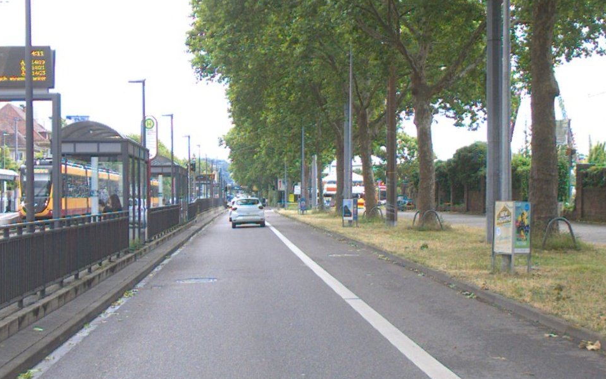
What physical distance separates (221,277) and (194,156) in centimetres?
4720

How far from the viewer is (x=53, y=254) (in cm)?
1402

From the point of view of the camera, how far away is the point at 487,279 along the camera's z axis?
16.2 metres

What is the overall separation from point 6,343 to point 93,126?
47.0ft

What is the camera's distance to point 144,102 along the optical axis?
30.6m

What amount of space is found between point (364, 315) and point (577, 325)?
284cm

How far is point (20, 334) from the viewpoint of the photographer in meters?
10.8

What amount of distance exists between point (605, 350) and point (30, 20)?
8279mm

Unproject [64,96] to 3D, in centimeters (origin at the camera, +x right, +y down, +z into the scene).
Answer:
(-370, -137, 1577)

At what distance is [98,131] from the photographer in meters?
28.1

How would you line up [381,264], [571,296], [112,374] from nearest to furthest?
[112,374]
[571,296]
[381,264]

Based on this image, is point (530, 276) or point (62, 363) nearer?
point (62, 363)

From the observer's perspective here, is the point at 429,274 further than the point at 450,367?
Yes

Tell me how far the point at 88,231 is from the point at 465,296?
6427mm

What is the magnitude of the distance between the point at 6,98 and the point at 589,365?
975 centimetres

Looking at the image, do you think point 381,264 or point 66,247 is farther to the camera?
point 381,264

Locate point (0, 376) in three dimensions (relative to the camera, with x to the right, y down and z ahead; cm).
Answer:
(-250, 148, 839)

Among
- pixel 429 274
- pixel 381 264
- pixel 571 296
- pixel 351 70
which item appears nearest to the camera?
pixel 571 296

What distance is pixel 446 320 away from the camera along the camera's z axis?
1252 centimetres

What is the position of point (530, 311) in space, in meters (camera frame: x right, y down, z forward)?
(2.85, 1.46, 13.00)

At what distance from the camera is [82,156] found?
2667cm

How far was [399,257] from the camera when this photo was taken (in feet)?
76.1

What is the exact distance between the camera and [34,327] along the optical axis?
37.7 feet
